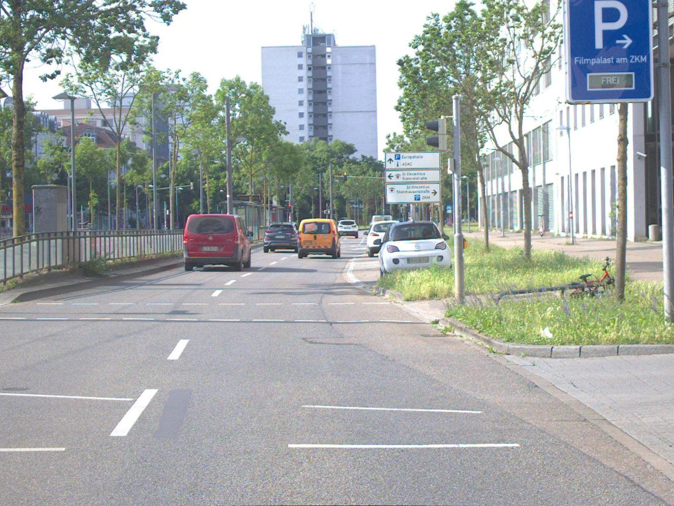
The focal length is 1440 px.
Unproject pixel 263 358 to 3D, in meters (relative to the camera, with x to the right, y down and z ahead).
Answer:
(-0.85, 1.22, 16.85)

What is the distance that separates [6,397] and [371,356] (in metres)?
5.46

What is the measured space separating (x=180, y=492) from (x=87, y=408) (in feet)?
12.9

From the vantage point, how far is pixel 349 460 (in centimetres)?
953

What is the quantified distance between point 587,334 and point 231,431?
23.9 ft

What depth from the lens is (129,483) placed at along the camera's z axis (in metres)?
8.60

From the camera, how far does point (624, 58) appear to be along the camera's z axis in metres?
17.0

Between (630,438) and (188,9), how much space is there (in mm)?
23668

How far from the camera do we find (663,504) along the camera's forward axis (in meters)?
7.97

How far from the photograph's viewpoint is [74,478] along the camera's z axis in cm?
869

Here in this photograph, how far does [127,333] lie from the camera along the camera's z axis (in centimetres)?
2019

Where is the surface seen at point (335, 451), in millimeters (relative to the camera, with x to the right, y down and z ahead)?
(-7, 1340, 9800)

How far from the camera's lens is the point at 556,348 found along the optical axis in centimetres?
1658

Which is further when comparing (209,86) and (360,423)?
(209,86)

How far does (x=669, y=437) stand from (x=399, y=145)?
63053 millimetres

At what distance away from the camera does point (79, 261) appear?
36.2 m

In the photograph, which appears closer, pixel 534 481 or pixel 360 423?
pixel 534 481

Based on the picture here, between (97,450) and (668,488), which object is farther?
(97,450)

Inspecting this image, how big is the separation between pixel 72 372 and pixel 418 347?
16.7ft

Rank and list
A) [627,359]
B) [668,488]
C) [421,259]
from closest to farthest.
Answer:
[668,488], [627,359], [421,259]

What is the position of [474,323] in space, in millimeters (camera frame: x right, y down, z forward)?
(1994, 1014, 20953)

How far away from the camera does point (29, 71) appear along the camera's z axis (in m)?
32.0

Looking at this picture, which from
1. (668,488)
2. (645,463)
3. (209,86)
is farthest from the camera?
(209,86)
